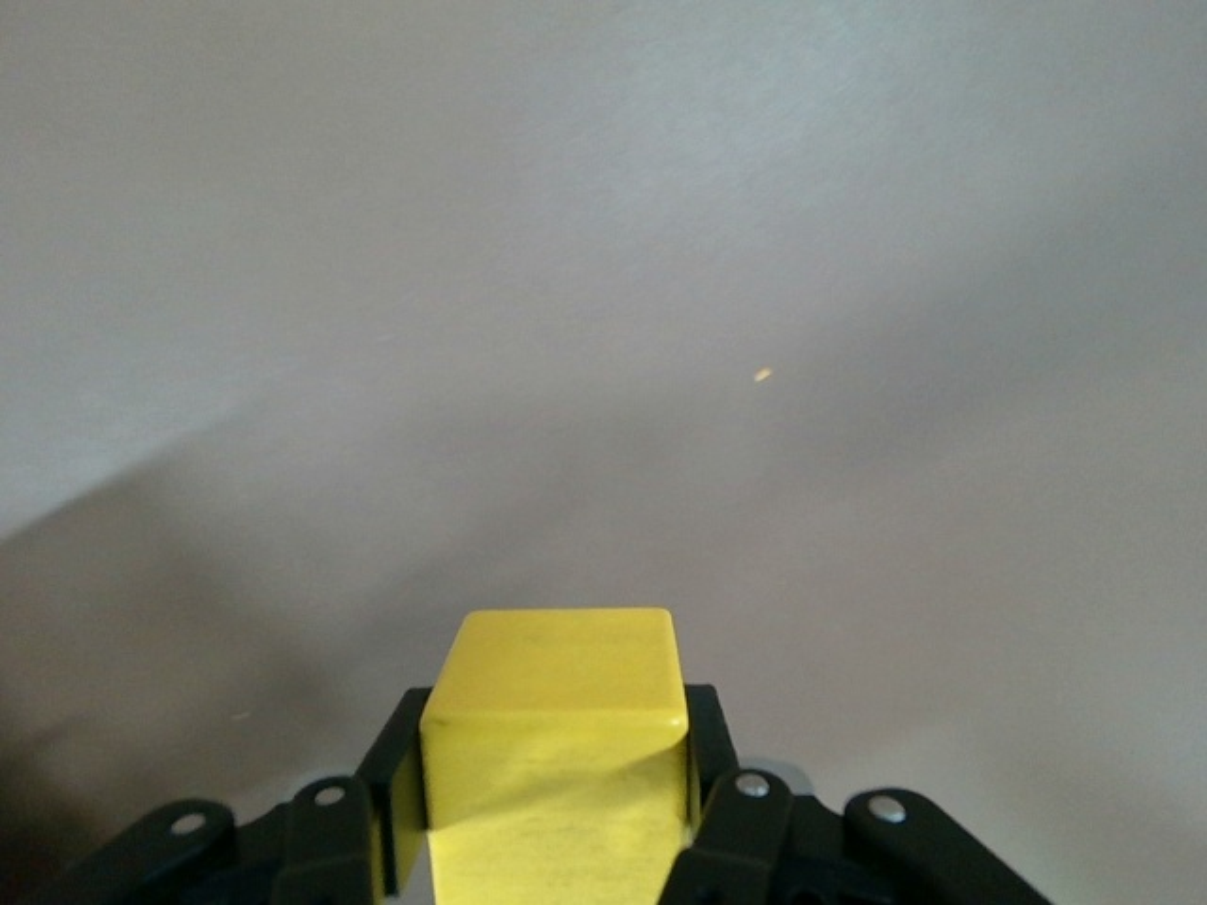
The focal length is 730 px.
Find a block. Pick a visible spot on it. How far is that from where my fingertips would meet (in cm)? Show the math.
Where the fingertips would meet: at (560, 721), depth ≈ 16.4 cm
Block: at (551, 724), depth ≈ 13.4 cm
Forward = object depth - fingertip depth = 13.4 - 16.4 = -3.0 cm
Right of the fingertips ≈ 0.0 cm
Down from the fingertips ≈ -1.0 cm
Straight-line distance = √(forward² + right² + down²) = √((-3.0)² + 0.0² + (-1.0)²) = 3.2 cm
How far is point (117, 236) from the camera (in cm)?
31.2
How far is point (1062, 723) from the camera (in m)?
0.375
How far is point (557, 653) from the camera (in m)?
0.157
